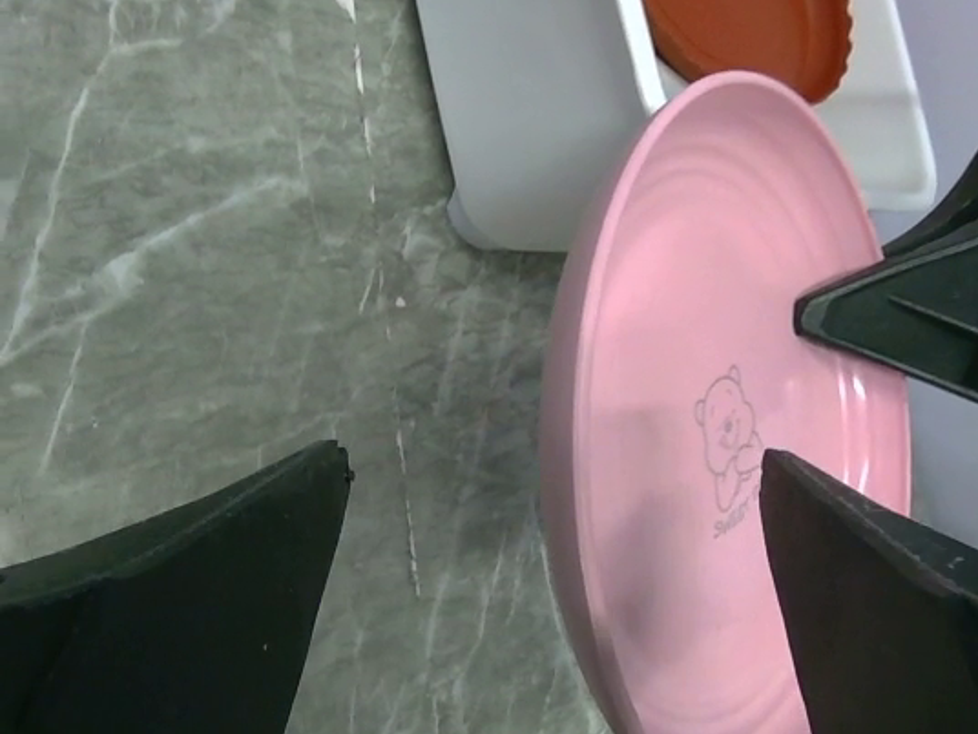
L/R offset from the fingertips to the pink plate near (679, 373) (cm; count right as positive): 3.2
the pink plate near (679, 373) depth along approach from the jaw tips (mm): 45
